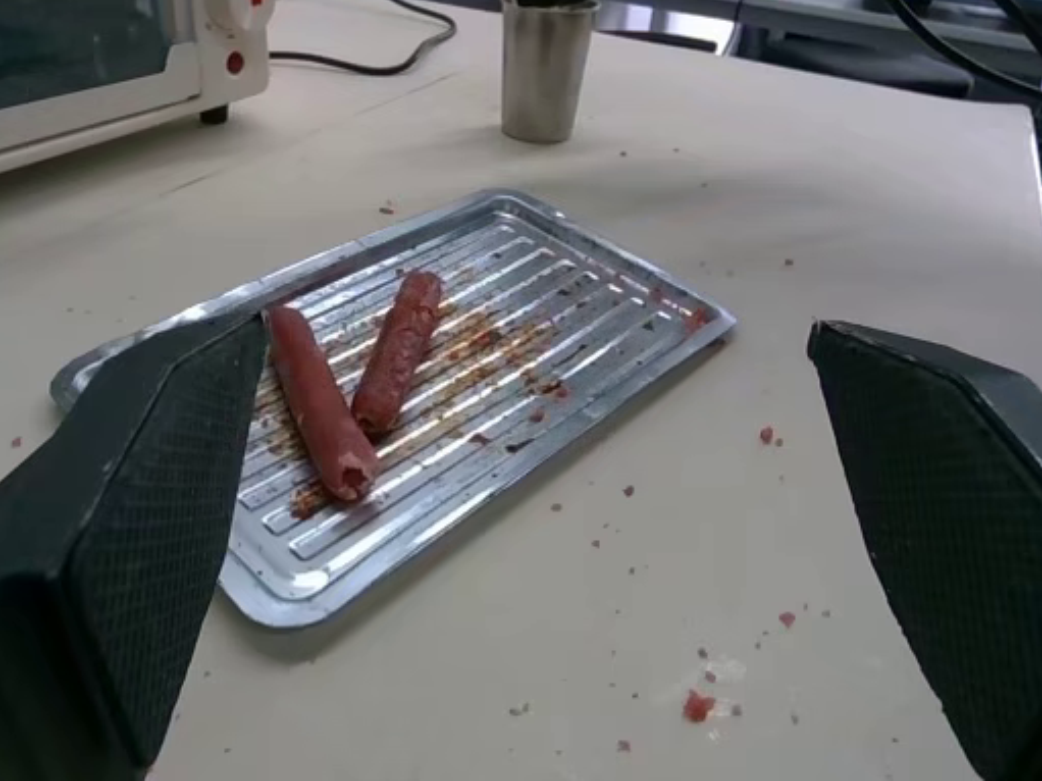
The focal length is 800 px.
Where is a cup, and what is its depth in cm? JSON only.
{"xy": [547, 66], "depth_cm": 48.5}
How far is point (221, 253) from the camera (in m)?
0.355
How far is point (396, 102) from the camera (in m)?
0.565
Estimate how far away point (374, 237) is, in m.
0.364
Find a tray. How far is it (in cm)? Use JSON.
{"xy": [506, 353], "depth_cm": 30.1}
